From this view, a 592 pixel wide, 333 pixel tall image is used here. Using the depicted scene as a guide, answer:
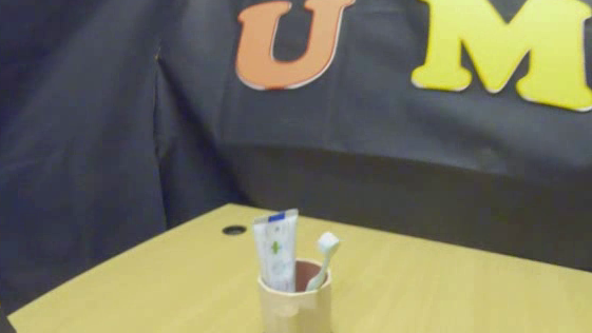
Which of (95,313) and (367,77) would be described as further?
(367,77)

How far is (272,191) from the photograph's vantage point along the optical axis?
0.77 metres

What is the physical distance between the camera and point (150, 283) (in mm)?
498

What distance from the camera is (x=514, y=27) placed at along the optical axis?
483mm

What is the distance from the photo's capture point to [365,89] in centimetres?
64.3

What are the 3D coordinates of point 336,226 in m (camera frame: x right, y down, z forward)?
(0.084, 0.141, 0.696)

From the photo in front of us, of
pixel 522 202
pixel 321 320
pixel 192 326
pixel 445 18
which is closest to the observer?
pixel 321 320

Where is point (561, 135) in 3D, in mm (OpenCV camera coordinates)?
(434, -98, 447)

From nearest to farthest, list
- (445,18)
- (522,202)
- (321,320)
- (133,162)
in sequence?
(321,320), (522,202), (445,18), (133,162)

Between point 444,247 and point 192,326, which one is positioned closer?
point 192,326

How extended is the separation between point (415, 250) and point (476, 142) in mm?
253

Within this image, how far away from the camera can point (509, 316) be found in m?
0.35

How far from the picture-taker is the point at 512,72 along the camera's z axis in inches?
19.46

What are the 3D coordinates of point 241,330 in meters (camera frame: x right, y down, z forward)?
(-0.077, 0.226, 0.374)

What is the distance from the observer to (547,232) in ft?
1.55

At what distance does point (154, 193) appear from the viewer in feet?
2.92

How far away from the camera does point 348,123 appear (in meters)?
0.66

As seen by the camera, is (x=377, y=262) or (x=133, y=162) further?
(x=133, y=162)

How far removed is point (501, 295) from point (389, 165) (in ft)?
1.09

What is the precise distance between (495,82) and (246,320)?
0.59 m

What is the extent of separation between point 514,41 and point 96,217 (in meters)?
0.99

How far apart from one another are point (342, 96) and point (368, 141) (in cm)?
12.0

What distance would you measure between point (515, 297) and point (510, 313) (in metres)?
0.05
